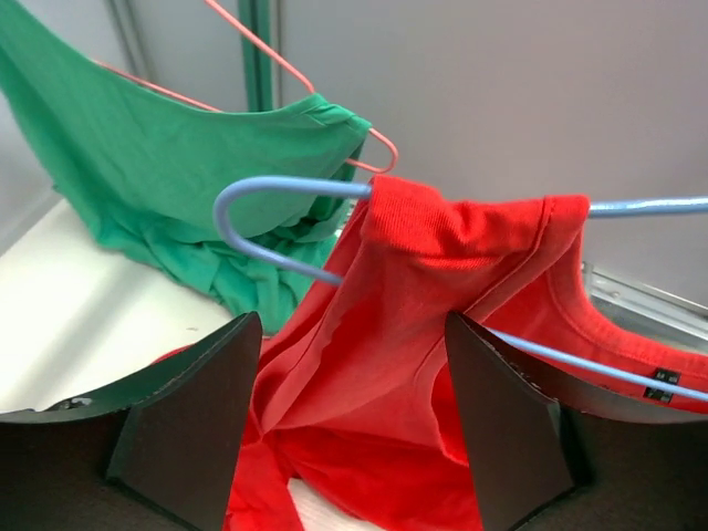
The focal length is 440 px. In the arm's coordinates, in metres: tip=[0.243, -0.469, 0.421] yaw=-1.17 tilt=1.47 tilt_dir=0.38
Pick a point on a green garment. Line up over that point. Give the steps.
Green garment: at (141, 160)
Spot straight below the gripper: (339, 377)
Error right in the image ≈ -0.201 m
Error up in the image ≈ 0.274 m
Image right, in the arm's axes = (cos(yaw), sin(yaw)) = (cos(-1.17), sin(-1.17)) = (0.390, -0.921)
Image up, in the arm's axes = (-sin(yaw), cos(yaw)) = (0.921, 0.390)
Move = error right · image right + error up · image up = -0.201 · (0.390, -0.921) + 0.274 · (0.921, 0.390) = (0.174, 0.292) m
Target = tip + move = (0.243, -0.469) + (0.174, 0.292) = (0.417, -0.177) m
Length of the move = √(0.174² + 0.292²) = 0.340 m
Lined up before the move (within 0.02 m)? 0.340 ≥ 0.02, so no
